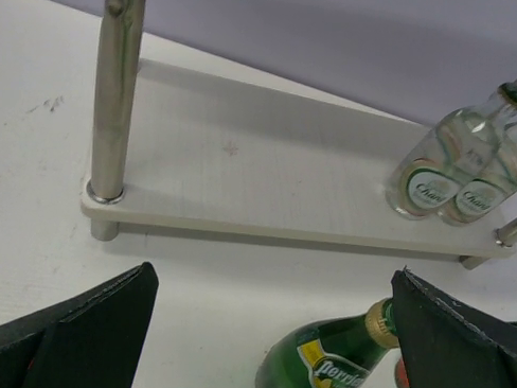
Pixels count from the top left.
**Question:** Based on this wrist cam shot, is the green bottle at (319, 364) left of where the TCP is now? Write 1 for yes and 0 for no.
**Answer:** 0

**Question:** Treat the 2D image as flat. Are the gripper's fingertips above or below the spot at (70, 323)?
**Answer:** above

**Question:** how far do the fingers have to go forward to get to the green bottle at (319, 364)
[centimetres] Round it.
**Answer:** 3 centimetres

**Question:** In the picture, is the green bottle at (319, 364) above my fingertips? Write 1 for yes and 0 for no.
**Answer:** 0

